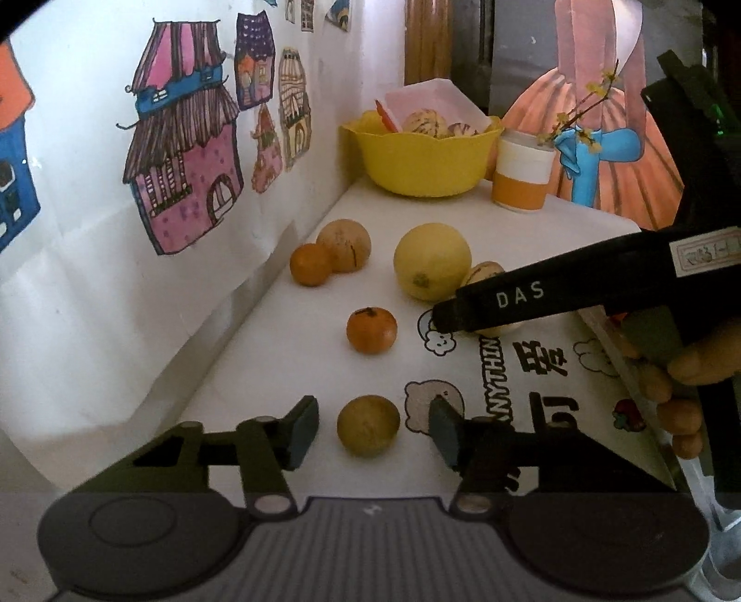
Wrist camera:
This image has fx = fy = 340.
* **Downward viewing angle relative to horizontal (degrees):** 36°
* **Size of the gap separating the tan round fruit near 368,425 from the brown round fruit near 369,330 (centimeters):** 5.1cm
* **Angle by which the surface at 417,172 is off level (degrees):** 65°
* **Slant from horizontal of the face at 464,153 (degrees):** 68°
